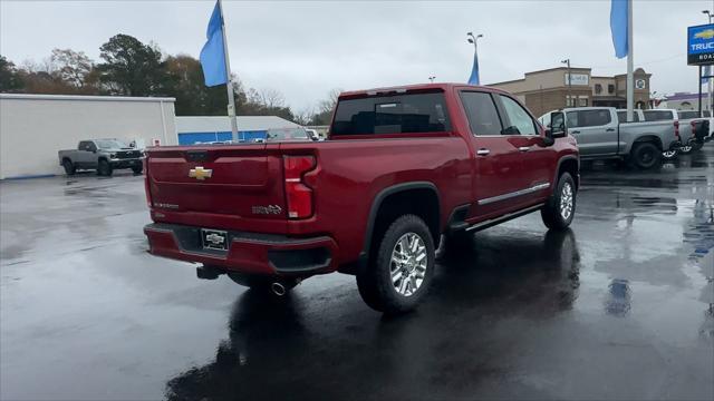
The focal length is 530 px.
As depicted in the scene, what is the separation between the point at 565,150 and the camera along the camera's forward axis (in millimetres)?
7512

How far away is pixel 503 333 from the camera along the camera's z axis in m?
4.08

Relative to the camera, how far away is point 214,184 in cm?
411

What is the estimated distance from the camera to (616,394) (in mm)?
3100

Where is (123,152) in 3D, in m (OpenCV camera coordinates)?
(-11.96, -2.48, 26.95)

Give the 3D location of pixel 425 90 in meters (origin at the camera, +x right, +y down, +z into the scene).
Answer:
(0.71, -1.14, 5.47)

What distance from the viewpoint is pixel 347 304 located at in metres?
5.03

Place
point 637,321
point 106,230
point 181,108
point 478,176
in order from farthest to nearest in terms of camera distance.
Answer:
point 181,108, point 106,230, point 478,176, point 637,321

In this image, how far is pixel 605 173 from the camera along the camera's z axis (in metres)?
16.0

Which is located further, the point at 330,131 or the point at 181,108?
the point at 181,108

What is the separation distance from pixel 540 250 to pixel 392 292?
3038mm

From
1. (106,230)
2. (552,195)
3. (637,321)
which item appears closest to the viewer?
(637,321)

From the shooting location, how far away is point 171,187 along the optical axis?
451cm

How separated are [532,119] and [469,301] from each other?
3.08 meters

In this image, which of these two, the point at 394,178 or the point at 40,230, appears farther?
the point at 40,230

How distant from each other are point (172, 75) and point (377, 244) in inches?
2606

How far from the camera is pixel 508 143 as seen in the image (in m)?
5.96

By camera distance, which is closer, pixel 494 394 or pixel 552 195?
pixel 494 394

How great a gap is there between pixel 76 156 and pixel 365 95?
27.5 m

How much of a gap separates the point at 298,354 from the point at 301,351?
0.06m

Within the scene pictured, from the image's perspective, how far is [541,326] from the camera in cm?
416

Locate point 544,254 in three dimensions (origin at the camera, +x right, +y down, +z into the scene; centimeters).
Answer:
(229, 66, 643)

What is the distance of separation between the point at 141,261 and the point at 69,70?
7296cm
